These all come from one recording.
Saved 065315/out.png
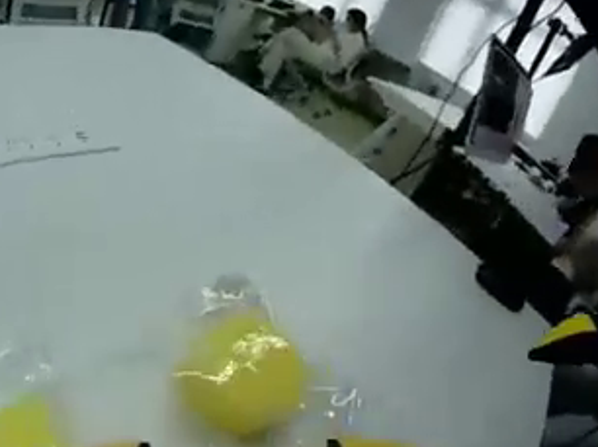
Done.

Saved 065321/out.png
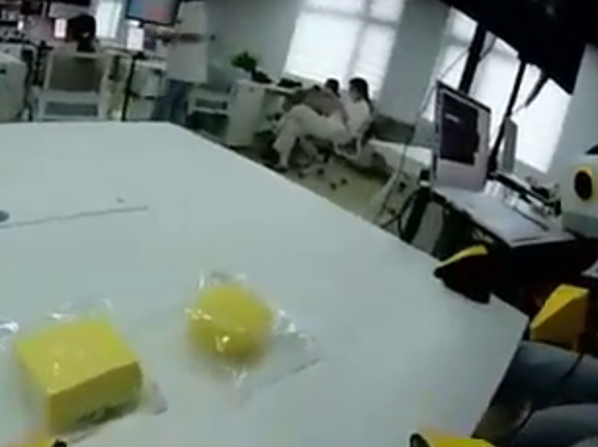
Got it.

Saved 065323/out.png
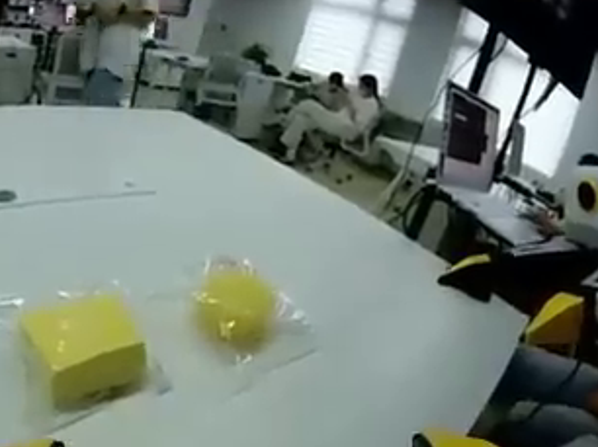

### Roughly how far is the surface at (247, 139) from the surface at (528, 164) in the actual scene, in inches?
My estimate is 124.7 in.

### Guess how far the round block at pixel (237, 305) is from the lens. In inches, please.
The round block at pixel (237, 305) sits about 15.4 in away.

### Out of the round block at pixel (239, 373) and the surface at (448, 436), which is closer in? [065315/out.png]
It's the round block at pixel (239, 373).

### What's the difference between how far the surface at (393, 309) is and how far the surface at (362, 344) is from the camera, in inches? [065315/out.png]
Roughly 2.7 in farther from the camera.

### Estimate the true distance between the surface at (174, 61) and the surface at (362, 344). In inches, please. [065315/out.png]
Estimated: 29.6 in.

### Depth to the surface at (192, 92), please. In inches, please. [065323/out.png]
Maybe 141.3 in.

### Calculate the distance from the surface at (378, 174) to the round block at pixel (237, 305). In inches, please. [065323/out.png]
That's roughly 181.5 in.

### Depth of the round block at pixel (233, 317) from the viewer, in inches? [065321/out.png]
Close to 15.3 in.

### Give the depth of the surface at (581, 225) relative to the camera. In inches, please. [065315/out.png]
Maybe 54.4 in.

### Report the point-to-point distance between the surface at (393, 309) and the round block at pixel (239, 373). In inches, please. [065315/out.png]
My estimate is 9.4 in.

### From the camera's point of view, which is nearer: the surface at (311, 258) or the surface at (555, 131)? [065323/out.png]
Looks like the surface at (311, 258).

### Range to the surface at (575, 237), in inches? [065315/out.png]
That's 54.8 in.

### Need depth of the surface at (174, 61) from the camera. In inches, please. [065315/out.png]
About 33.3 in from the camera.

